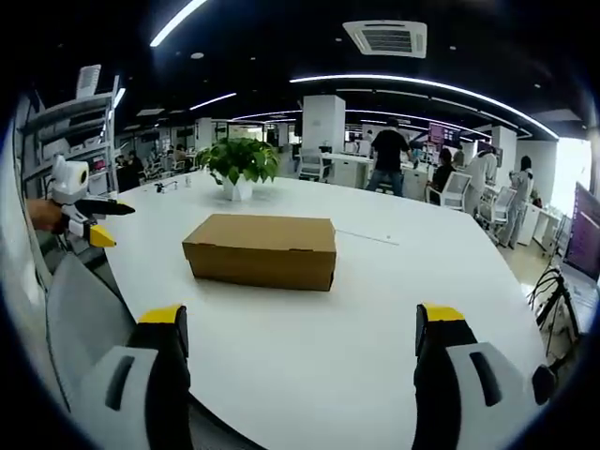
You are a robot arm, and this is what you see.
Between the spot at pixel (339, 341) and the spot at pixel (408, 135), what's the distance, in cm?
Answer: 667.0 cm.
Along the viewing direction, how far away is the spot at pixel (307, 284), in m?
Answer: 0.363 m.
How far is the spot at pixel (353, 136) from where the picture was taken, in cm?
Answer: 574.5 cm.
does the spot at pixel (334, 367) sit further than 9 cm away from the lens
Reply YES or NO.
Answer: YES.
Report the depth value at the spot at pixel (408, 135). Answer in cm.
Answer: 520.5 cm.
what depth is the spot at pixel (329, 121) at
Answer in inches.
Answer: 206.0 in.
